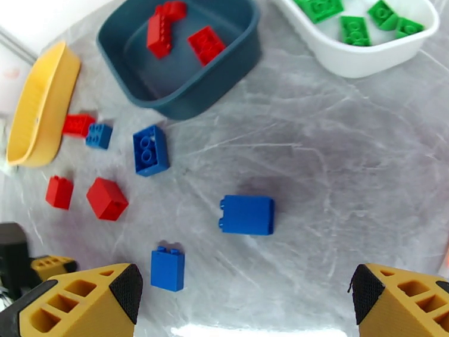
[request] Moving sideways at a steady speed, the white tray at (x=362, y=64) would exit the picture slowest by heading which way, left or right?
[reply] left
[request] To keep clear of the upright blue brick at (x=168, y=267), which way should the gripper head, right or left, from the camera's view?
[reply] right
